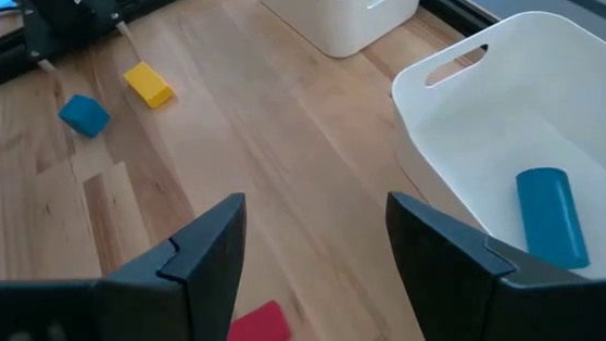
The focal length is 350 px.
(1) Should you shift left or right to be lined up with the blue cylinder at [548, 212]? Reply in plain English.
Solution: Relative to my fingers, the blue cylinder at [548, 212] is on my right.
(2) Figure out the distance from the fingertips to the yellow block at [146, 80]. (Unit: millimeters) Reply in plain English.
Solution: The distance separating the yellow block at [146, 80] from the fingertips is 340 millimeters.
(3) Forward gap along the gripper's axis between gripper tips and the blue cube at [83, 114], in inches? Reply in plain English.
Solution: Depth-wise, along the approach, the blue cube at [83, 114] lies in front of the fingers by 9.9 inches.
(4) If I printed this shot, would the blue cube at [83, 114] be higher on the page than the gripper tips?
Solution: Yes.
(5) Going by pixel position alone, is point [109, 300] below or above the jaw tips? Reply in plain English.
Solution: In the picture, point [109, 300] is below the jaw tips.
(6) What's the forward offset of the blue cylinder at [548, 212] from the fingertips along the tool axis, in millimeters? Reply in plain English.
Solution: Ignoring sideways offset, the blue cylinder at [548, 212] is ahead of the fingertips along the gripper's axis by 108 millimeters.
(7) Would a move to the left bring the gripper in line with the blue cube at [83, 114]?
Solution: yes
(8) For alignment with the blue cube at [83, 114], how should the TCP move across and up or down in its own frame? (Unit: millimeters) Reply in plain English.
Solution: To line the gripper up with the blue cube at [83, 114] in its own frame, it should move 221 millimeters to the left and 40 millimeters down.
